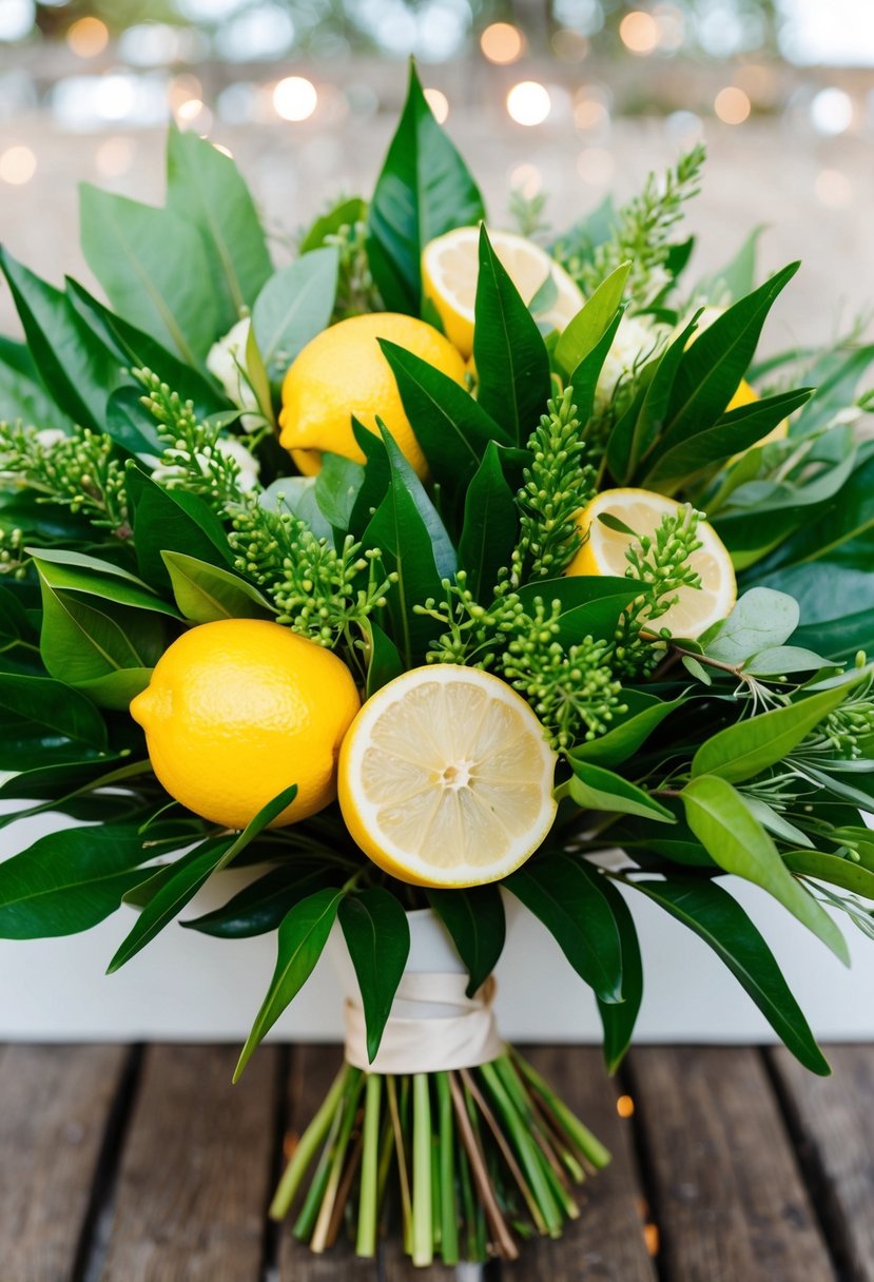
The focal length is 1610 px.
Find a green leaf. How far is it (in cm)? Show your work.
Pixel: (415, 201)
Edge pixels: (397, 309), (413, 65)
Span in the image = √((413 − 397)² + (309 − 65)²) = 245 px
True span ≈ 9.1 cm
Depth = focal length × true span / span in the image = 1610 × 9.1 / 245 = 59.8 cm
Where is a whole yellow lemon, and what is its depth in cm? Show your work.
Pixel: (246, 719)
Edge pixels: (131, 712), (349, 724)
Span in the image = √((349 − 131)² + (724 − 712)²) = 218 px
True span ≈ 6.6 cm
Depth = focal length × true span / span in the image = 1610 × 6.6 / 218 = 48.7 cm
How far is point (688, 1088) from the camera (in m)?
0.674
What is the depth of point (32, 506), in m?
0.556
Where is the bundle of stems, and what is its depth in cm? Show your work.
Pixel: (440, 1163)
Edge pixels: (284, 1176), (604, 1147)
Span in the image = √((604 − 284)² + (1176 − 1147)²) = 321 px
True span ≈ 12.1 cm
Depth = focal length × true span / span in the image = 1610 × 12.1 / 321 = 60.7 cm
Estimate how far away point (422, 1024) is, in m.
0.569
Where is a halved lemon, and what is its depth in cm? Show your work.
Pixel: (446, 777)
Edge pixels: (418, 669), (474, 885)
Span in the image = √((474 − 418)² + (885 − 669)²) = 223 px
True span ≈ 6.8 cm
Depth = focal length × true span / span in the image = 1610 × 6.8 / 223 = 49.1 cm
